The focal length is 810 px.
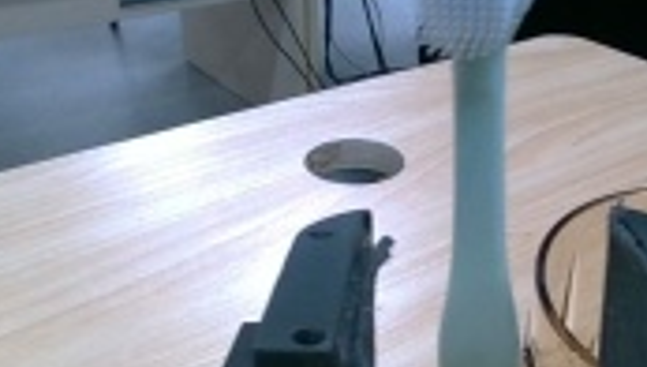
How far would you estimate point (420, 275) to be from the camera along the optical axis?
0.319 m

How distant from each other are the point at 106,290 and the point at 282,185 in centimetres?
10.3

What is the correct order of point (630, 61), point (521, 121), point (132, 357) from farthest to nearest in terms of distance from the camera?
point (630, 61), point (521, 121), point (132, 357)

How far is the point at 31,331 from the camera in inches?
11.56

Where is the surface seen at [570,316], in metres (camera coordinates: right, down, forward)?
(0.053, 0.028, 0.168)

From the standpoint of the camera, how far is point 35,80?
2150 mm

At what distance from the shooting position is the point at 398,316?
11.62 inches

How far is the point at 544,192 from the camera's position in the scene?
378 mm

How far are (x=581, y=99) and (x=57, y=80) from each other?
6.151 feet

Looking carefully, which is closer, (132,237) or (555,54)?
(132,237)

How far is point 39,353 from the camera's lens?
28.3cm

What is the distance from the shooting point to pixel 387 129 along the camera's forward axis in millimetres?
440

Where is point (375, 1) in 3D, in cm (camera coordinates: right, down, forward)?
(12.7, -42.2, 192.5)

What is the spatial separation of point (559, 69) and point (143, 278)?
1.046 feet

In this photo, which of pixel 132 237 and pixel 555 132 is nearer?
pixel 132 237

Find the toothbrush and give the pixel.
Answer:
(476,159)

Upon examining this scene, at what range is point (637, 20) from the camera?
4.392 feet

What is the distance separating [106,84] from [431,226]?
189.4cm
